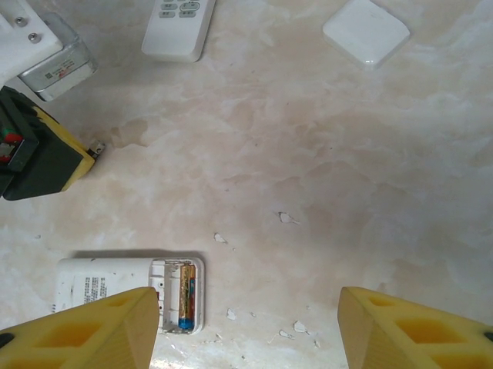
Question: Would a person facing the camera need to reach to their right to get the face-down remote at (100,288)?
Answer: yes

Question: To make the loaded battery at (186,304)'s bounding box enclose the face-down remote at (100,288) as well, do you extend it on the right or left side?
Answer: left

